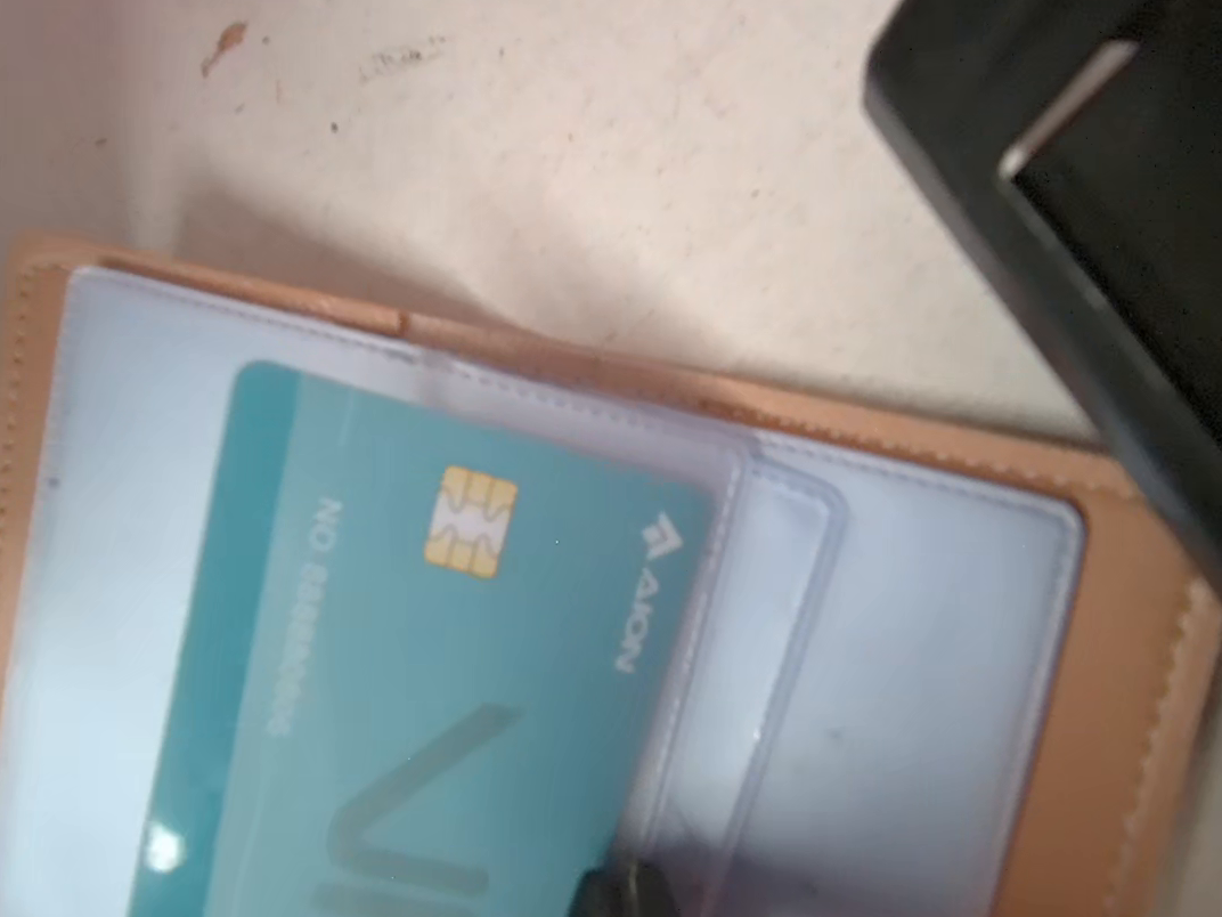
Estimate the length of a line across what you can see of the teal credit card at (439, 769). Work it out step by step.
Real span ≈ 5.4 cm
Edges: (170, 713), (621, 808)
Span in the image = sqrt((621 - 170)^2 + (808 - 713)^2) = 461 px
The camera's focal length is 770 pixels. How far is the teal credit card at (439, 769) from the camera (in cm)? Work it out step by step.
Depth = focal length * real span / span in the image = 770 * 5.4 / 461 = 9.0 cm
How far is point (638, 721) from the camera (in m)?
0.090
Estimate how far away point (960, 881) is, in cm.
8.5
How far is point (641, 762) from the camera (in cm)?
9.1
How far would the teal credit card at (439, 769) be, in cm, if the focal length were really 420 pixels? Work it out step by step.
Depth = focal length * real span / span in the image = 420 * 5.4 / 461 = 4.9 cm
